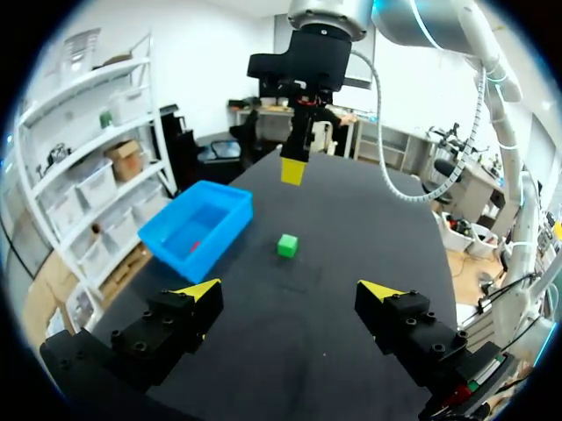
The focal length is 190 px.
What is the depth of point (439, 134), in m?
1.756
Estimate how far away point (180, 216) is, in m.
0.401
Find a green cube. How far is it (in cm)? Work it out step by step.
Position in the image: (287, 246)
Edges: (285, 257), (289, 234)
Apparent size = √((289 - 285)² + (257 - 234)²) = 23 px
Real size ≈ 4.5 cm
Depth = focal length · real size / apparent size = 190 · 4.5 / 23 = 37.2 cm
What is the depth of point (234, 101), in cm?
209.7
